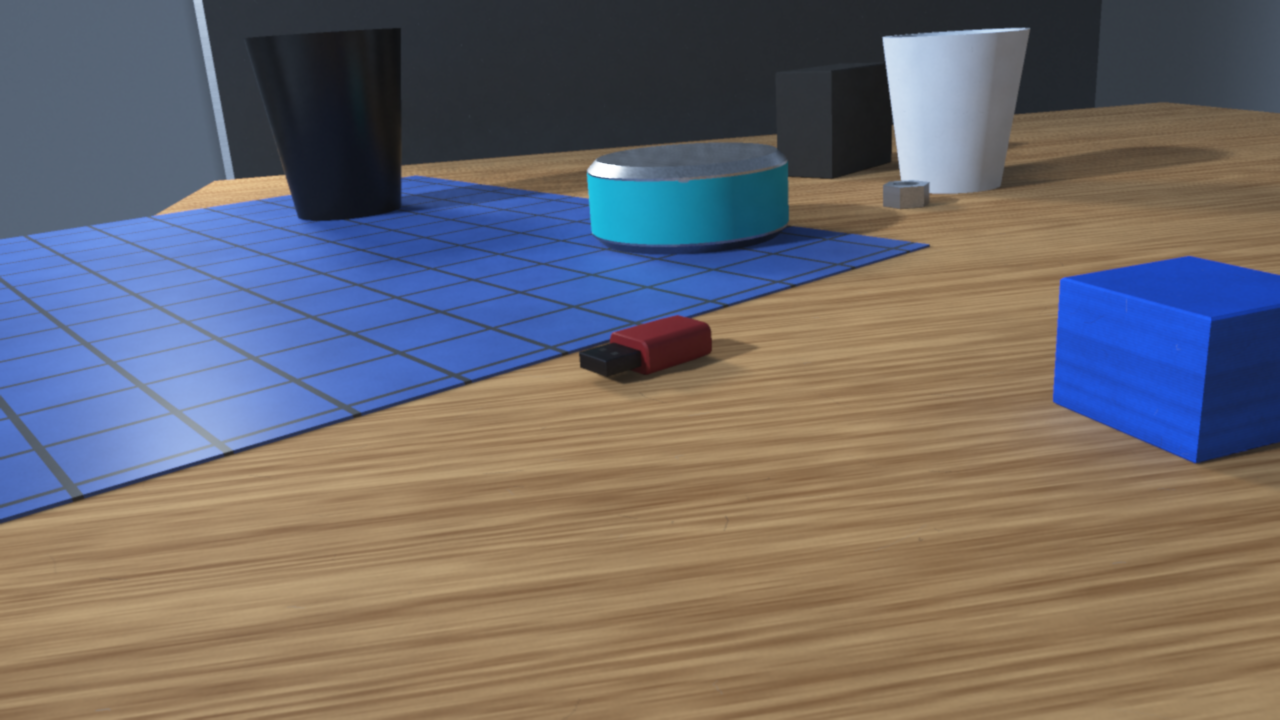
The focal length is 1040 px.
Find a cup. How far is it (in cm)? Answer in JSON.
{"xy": [335, 118], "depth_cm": 53.2}
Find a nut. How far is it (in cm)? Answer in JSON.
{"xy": [906, 194], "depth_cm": 48.2}
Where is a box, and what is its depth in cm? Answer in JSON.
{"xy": [834, 119], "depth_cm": 57.6}
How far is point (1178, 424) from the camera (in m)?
0.207
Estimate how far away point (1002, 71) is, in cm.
49.3
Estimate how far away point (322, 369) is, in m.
0.300
